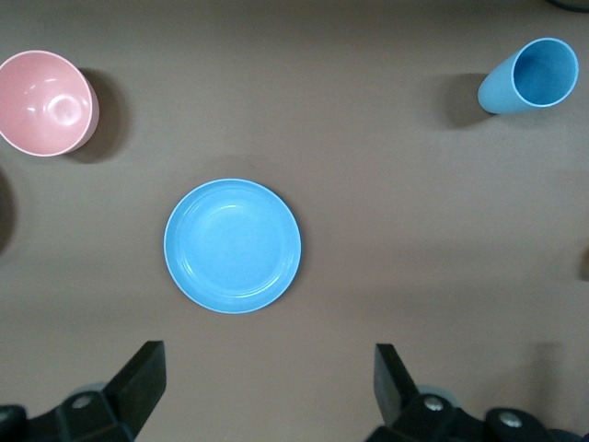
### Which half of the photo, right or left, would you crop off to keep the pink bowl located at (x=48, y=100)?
right

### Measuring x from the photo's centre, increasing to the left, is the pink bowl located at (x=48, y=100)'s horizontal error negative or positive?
positive

